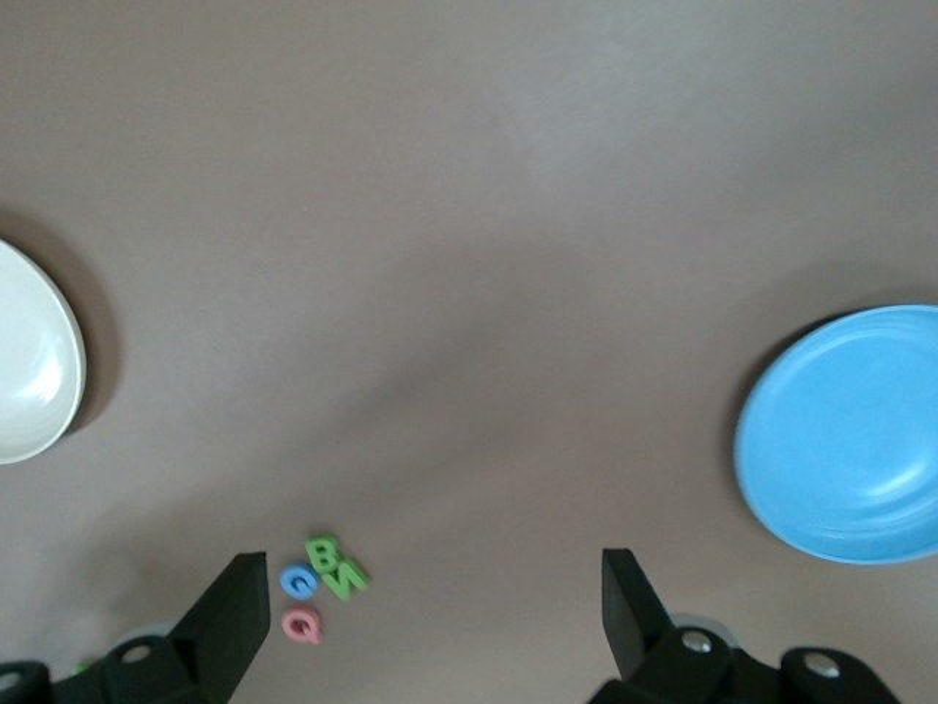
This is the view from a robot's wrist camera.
<question>From the fingertips, how far forward (along the gripper axis) is the blue plate seen at column 839, row 424, in centimetres? No need to be exact.</question>
<answer>25 centimeters</answer>
<question>In order to align with the blue plate seen at column 839, row 424, should the arm translate left or right?</question>
<answer>Right</answer>
<question>From the tips of the fingers, how far is it to the cream plate seen at column 40, row 336, in centimetres? No need to be exact.</question>
<answer>44 centimeters</answer>
